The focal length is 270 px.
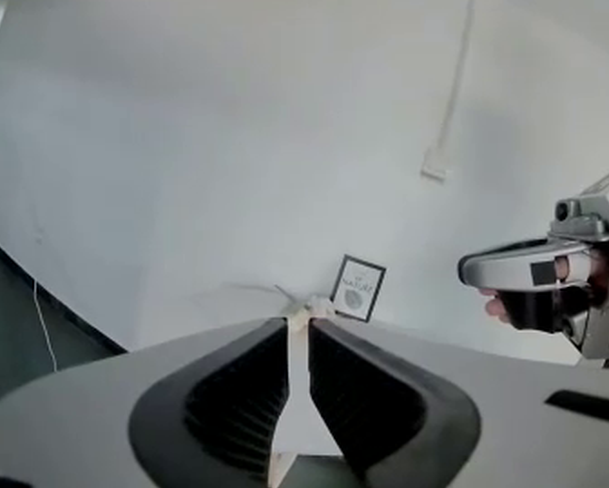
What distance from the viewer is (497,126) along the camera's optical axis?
77.9 cm

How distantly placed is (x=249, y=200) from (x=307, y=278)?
355 mm

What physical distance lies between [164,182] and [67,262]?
821mm

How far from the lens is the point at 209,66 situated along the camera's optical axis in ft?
2.88

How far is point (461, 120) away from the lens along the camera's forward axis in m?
0.80

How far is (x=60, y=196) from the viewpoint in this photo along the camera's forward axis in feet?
3.77

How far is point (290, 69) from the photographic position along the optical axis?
0.84m

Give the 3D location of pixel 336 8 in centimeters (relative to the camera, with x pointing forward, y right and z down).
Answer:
(75.3, 11.8, -84.3)

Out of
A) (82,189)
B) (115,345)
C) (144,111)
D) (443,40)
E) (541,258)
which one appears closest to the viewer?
(541,258)

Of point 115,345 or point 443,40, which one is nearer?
point 443,40

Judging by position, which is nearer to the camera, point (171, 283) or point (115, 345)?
point (171, 283)

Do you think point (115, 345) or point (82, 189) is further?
point (115, 345)

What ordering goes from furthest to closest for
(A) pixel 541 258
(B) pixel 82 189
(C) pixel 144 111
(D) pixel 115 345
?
(D) pixel 115 345 > (B) pixel 82 189 > (C) pixel 144 111 > (A) pixel 541 258

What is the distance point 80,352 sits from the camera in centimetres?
121.2

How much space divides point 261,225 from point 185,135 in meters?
0.47

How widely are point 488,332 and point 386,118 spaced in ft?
2.96

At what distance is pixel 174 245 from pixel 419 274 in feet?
3.12

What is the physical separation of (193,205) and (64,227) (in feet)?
2.79

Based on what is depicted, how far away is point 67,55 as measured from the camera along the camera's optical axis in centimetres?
96.1

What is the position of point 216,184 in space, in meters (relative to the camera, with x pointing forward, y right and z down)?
(0.987, -0.333, -0.218)

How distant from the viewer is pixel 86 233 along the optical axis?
1.16 metres

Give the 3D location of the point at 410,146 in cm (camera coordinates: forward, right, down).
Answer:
(84.7, 36.2, -32.1)

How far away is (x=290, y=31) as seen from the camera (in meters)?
0.80
